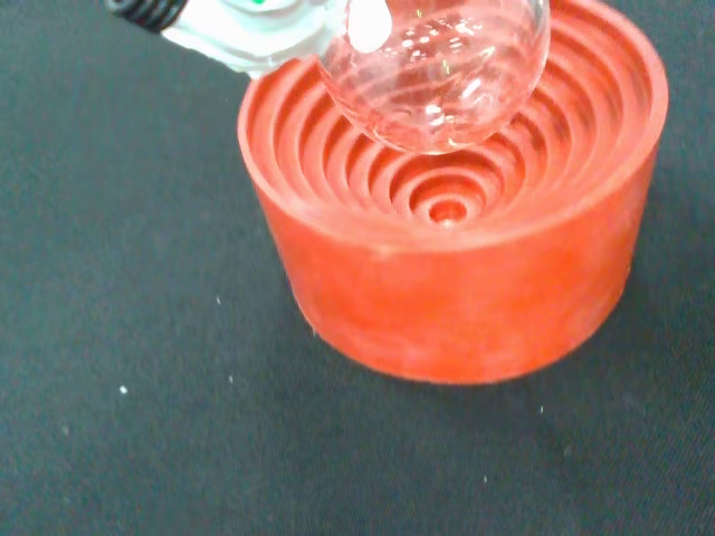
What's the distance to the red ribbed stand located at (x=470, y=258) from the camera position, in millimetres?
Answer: I'd say 129 millimetres.
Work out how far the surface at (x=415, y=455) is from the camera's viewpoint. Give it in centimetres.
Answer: Around 15.5 centimetres.
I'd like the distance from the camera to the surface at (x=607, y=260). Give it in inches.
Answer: 5.8 inches or so.
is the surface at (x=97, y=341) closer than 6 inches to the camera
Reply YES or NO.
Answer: NO
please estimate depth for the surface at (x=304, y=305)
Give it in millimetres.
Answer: It's 177 millimetres away.
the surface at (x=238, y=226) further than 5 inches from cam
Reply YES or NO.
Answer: YES
